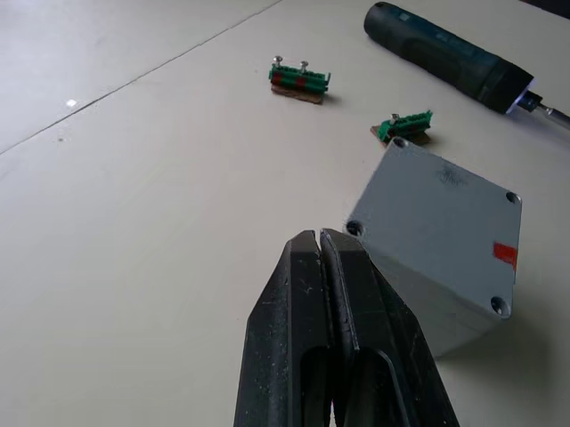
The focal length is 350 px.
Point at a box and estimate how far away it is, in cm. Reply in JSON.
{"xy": [442, 242], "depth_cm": 14.5}
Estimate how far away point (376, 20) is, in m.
0.351
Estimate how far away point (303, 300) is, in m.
0.066
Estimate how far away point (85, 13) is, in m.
0.313
